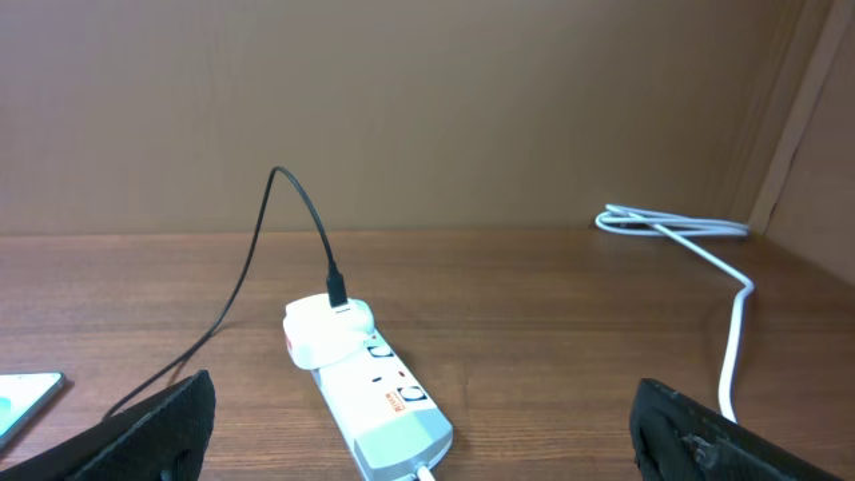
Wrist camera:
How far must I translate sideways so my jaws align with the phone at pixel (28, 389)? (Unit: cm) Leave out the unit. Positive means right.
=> -31
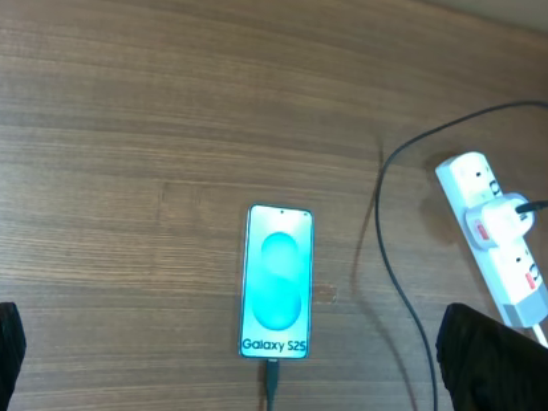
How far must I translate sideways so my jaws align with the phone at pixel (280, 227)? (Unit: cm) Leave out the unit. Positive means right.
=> +5
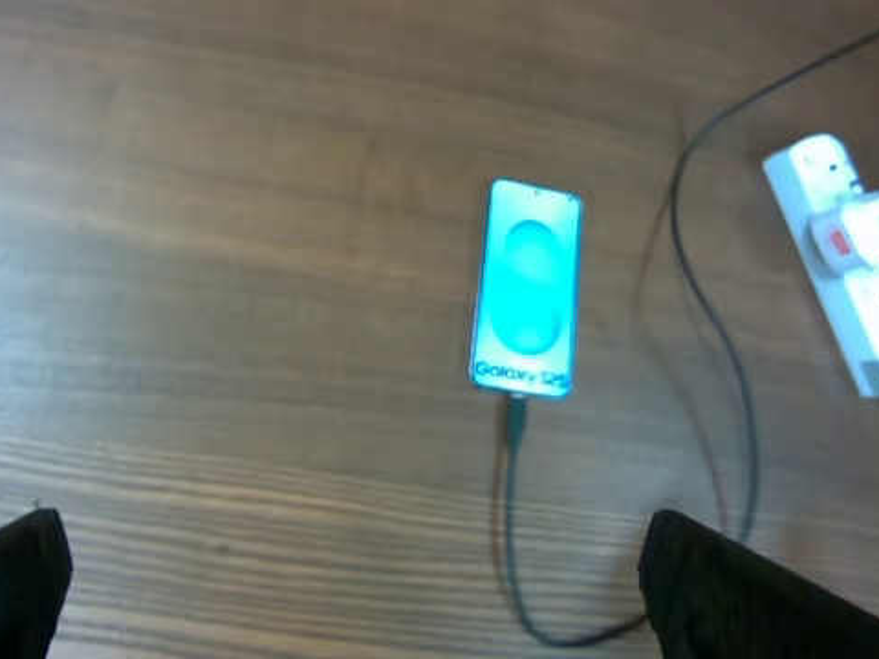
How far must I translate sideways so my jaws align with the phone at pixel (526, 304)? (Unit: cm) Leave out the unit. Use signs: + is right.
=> +11
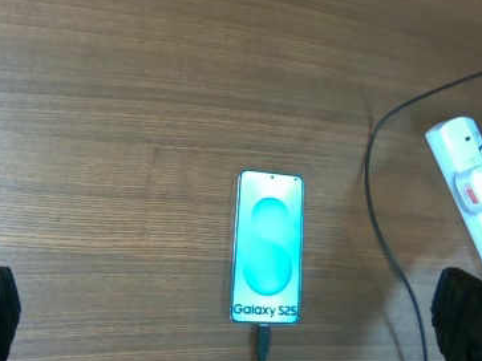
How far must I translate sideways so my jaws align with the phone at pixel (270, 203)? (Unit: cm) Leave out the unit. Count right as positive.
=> +4
